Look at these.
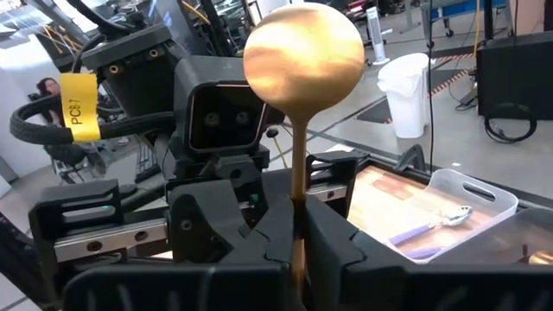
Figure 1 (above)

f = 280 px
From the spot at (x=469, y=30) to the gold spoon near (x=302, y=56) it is 212 inches.
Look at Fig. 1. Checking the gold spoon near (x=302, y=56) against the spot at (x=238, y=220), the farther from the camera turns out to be the spot at (x=238, y=220).
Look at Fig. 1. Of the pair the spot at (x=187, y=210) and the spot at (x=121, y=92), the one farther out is the spot at (x=121, y=92).
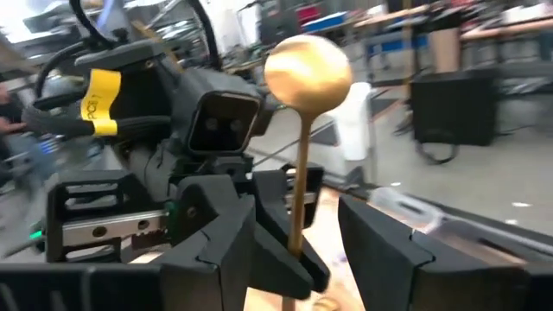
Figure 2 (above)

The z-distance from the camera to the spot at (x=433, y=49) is 111 inches.
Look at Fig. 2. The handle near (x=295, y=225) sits 5 inches from the camera.
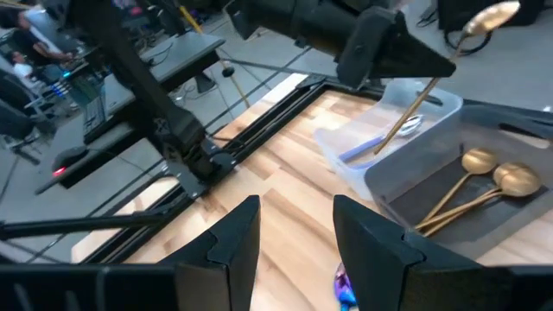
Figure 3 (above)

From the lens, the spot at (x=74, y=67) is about 133 inches away.
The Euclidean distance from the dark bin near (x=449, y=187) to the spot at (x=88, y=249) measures 29 inches.
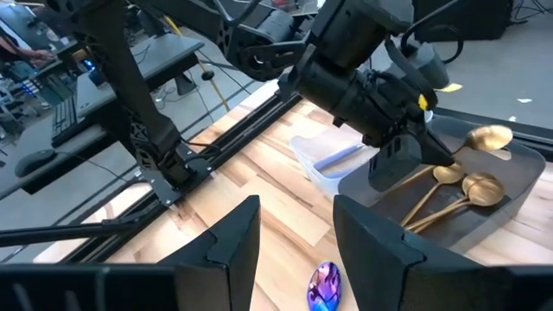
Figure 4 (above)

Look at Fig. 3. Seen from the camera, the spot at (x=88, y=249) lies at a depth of 25 inches.
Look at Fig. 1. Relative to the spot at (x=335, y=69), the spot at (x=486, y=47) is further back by 75 inches.
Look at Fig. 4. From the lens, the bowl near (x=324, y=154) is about 21 inches away.
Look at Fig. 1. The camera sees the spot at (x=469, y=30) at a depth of 165 inches.
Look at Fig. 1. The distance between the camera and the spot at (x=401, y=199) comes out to 24 inches.
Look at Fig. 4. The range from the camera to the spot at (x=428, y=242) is 3 inches.
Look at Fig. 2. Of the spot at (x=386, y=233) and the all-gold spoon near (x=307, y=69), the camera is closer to the spot at (x=386, y=233).
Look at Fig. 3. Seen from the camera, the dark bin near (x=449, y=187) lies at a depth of 16 inches.
